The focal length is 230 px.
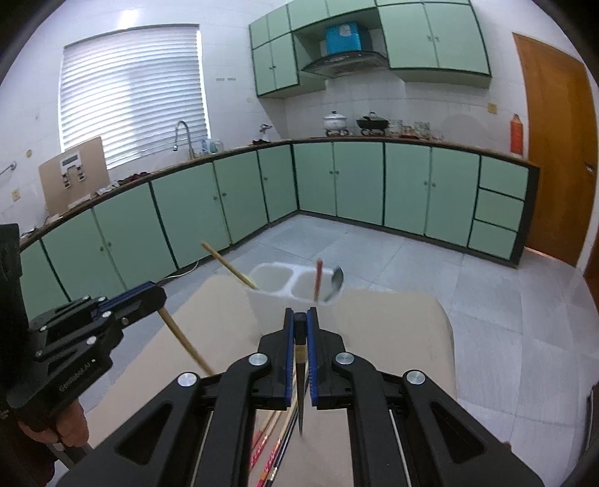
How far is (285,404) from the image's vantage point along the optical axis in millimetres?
64

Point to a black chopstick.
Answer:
[300,393]

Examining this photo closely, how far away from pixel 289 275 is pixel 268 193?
1781 millimetres

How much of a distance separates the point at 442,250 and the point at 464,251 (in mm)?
185

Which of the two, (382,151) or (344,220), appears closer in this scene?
(382,151)

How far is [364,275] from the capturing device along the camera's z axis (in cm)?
138.1

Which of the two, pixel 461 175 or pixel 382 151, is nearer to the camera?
pixel 461 175

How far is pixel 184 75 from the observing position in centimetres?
148.0

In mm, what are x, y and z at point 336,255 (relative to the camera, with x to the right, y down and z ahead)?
(263, 3, 1635)

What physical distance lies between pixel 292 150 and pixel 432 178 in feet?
4.44

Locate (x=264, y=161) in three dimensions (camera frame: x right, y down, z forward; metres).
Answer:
(-0.312, -0.827, 1.907)

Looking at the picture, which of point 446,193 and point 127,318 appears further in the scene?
point 446,193

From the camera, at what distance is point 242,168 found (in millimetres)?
1739

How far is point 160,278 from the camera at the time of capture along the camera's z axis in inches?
57.23

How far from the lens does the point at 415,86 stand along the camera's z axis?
146.9cm

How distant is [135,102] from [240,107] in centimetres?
116.6

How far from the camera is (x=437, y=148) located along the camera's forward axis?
125.0 cm

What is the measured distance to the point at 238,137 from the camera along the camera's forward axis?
218.9cm
